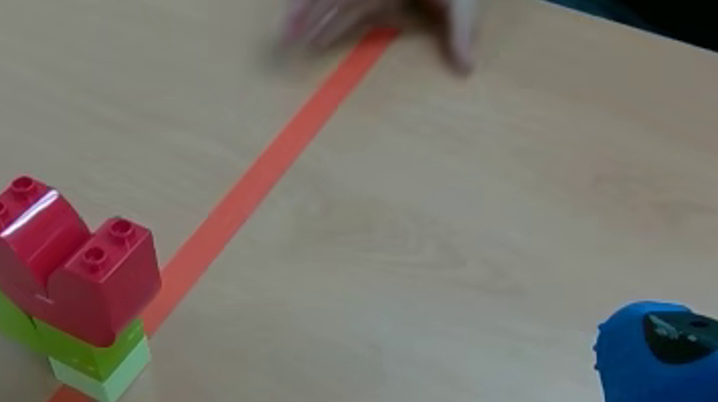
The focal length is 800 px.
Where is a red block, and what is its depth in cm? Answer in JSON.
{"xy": [75, 279], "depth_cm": 29.1}
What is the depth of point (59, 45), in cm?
53.2
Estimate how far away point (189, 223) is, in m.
0.439
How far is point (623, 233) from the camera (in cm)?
45.6
